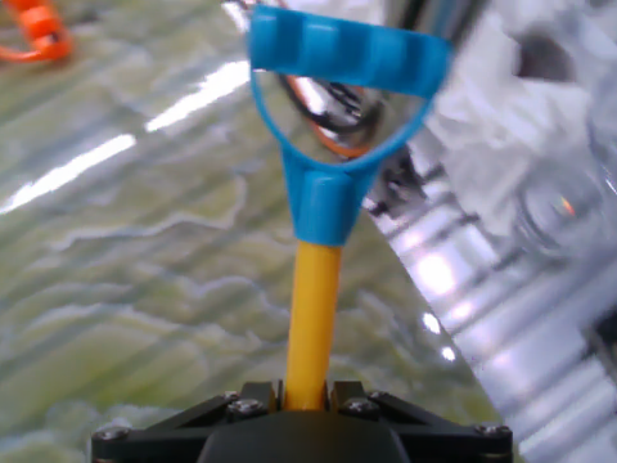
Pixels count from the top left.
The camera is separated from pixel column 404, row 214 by 41.5 centimeters.
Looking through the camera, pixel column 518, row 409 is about 39.2 centimeters away.
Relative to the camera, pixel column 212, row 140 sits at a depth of 41.9 centimeters.
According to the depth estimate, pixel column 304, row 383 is 14.5 centimeters from the camera.
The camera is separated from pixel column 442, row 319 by 40.2 centimeters.
